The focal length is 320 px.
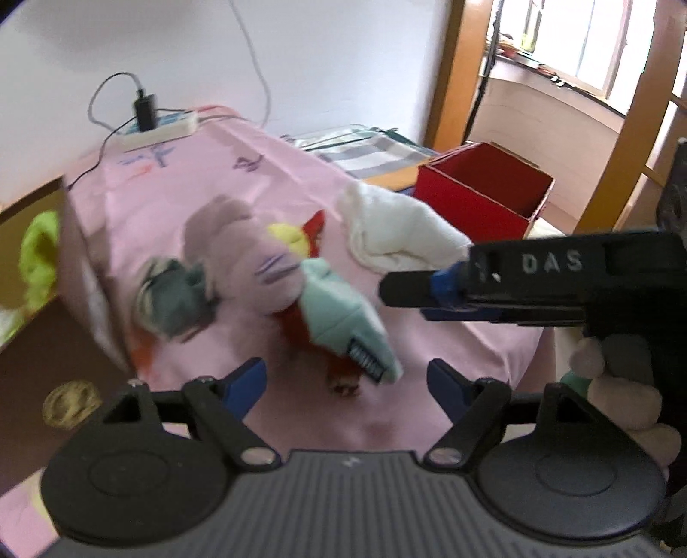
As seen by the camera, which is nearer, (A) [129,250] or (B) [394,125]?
(A) [129,250]

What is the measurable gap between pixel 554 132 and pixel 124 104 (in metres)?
2.44

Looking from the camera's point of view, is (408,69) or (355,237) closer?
(355,237)

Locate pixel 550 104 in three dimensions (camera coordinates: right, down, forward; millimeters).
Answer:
(1394, -1288, 1675)

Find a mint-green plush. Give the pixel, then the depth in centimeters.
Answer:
[344, 317], 17.3 centimeters

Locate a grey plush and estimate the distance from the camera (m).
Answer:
[172, 300], 0.197 m

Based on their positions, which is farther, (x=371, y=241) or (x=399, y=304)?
(x=371, y=241)

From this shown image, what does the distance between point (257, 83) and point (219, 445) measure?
85.9 cm

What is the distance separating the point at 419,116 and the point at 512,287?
4.524 feet

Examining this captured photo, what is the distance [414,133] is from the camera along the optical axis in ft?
4.21

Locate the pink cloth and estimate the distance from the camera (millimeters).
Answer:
(223, 180), 393 millimeters

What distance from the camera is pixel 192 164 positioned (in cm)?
42.7

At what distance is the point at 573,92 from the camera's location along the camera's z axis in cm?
151.3

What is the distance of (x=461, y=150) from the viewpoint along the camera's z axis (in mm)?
556

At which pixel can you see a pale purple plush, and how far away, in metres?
[244,253], 0.172 metres

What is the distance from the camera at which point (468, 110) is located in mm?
1353

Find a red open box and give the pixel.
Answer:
(484,188)

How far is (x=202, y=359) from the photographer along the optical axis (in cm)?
21.1

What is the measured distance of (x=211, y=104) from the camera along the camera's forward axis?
62.7cm

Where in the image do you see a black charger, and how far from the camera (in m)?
(145, 113), 0.436 m

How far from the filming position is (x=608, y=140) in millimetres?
1518

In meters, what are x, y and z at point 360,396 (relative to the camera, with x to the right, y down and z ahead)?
(0.004, 0.075, 0.209)

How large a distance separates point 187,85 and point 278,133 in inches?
12.62
